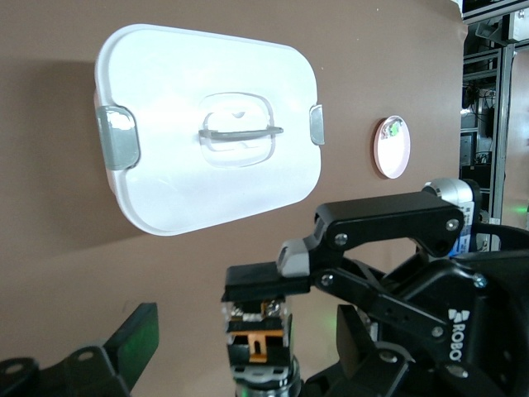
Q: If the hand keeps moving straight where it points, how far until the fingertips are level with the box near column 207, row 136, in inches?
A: Approx. 9.6 inches
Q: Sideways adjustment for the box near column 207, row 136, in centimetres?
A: Left 6.5 centimetres
